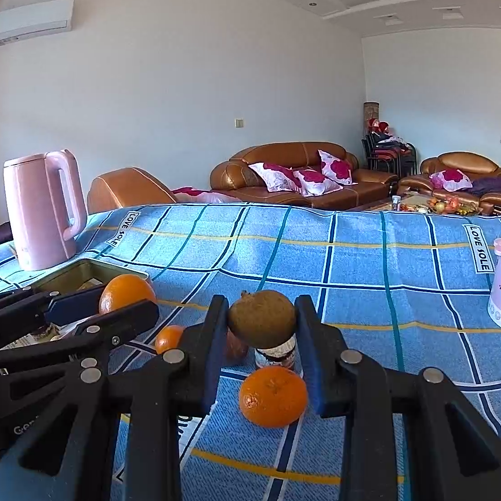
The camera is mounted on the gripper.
Query: After a quarter turn clockwise of the image, which of the pink kettle or the brown round fruit @ (261, 318) lies closer to the right edge?
Result: The pink kettle
Query: If the pink kettle were moved to the other side of the brown round fruit @ (261, 318), which way would it travel in the picture, right or left?
Result: Right
Query: Would the pink kettle appear on the right or left if this photo were shown unmirrored?
Result: Left
Query: If the image were displayed upside down on a monitor, which of the pink kettle or the brown round fruit @ (261, 318) would a viewer see further up the screen?
Result: The brown round fruit
Query: Would a depth camera at this viewpoint give the brown round fruit @ (261, 318) a lesser depth reading than the pink kettle?
Result: Yes
